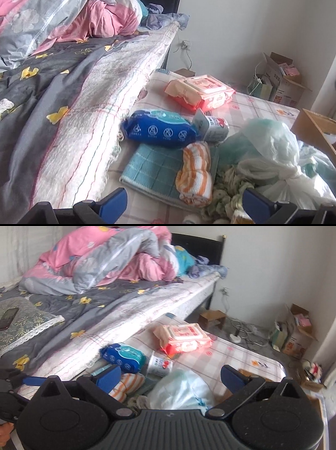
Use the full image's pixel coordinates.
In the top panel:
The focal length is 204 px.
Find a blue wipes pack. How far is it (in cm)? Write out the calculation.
Location: (158, 131)
Opposite edges: (123, 122), (198, 133)
Size in pixels = √((198 − 123)² + (133 − 122)²) = 76 px
True size ≈ 13.3 cm
Distance from the camera = focal length × true size / size in pixels = 204 × 13.3 / 76 = 35.7 cm
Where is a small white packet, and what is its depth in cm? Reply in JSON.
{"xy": [214, 126], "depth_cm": 39.7}
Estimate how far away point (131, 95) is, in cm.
39.8
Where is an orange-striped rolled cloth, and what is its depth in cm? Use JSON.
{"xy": [196, 175], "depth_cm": 28.3}
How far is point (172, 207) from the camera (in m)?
0.293
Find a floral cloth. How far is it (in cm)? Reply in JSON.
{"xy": [226, 191], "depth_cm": 29.2}
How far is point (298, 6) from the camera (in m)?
1.476
